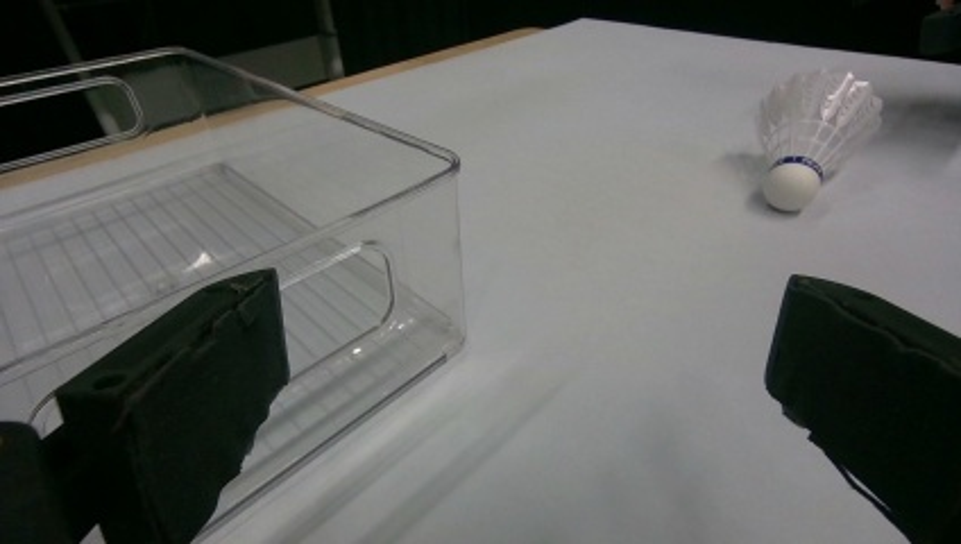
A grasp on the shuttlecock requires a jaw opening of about 0.078 metres.
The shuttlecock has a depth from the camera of 0.268 metres.
